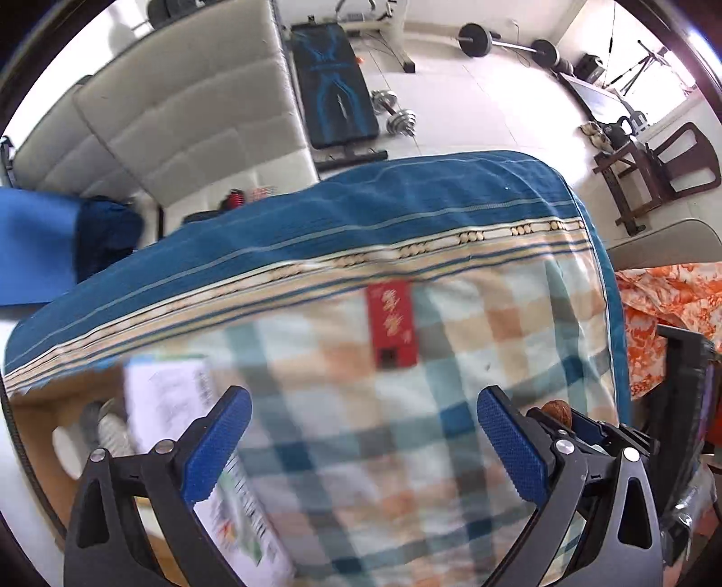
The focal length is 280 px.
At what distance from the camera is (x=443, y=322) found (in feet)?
0.728

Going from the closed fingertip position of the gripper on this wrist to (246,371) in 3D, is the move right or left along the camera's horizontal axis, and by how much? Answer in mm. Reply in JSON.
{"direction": "left", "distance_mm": 94}

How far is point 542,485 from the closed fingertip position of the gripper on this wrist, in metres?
0.094

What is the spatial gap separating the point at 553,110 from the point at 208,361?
86.61 inches

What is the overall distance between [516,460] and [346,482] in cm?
17.9

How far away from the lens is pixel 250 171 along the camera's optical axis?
0.548m

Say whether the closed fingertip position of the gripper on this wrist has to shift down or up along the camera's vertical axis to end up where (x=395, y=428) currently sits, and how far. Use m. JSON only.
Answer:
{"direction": "down", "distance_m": 0.066}

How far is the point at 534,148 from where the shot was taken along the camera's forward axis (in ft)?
3.606

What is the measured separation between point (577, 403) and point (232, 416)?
0.314 m

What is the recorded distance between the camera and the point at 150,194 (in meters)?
0.472

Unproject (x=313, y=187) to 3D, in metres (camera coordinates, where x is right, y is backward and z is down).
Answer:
(-0.043, -0.234, -0.108)

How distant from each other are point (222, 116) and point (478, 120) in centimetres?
125.4

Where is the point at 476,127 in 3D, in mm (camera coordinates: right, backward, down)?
(570, -1081, -885)

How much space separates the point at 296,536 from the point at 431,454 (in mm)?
155

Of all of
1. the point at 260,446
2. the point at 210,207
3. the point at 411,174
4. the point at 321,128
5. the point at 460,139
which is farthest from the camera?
the point at 460,139

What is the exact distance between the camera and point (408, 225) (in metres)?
0.214

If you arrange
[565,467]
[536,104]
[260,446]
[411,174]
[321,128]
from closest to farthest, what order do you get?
1. [565,467]
2. [260,446]
3. [411,174]
4. [321,128]
5. [536,104]

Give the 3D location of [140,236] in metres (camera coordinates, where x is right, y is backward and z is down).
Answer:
(-0.550, -0.512, -0.174)

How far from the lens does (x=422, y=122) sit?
1056 millimetres

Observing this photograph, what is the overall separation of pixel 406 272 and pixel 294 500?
0.733 feet

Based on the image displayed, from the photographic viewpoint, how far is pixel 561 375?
0.722 ft

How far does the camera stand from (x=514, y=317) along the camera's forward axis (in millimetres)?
220

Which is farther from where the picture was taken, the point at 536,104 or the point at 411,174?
the point at 536,104

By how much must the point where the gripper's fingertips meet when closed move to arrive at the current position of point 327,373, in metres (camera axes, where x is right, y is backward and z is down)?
(-0.027, -0.084, 0.018)

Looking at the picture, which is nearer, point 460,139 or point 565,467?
point 565,467

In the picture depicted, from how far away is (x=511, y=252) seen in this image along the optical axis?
0.212m
